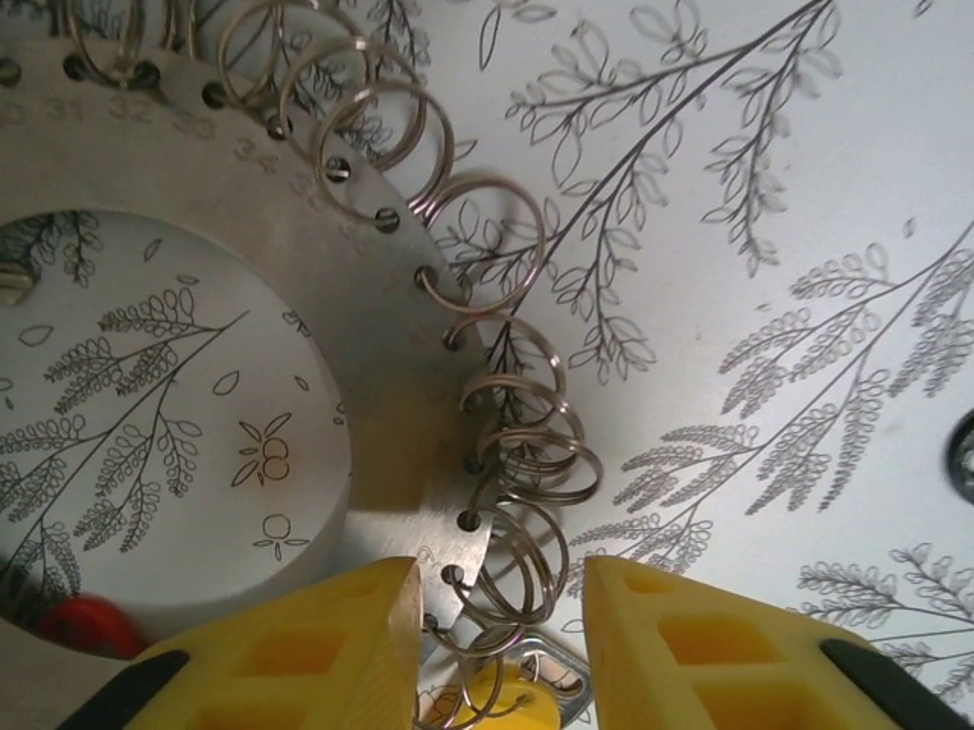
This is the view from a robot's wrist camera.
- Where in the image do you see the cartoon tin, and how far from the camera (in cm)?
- Can't see any cartoon tin.
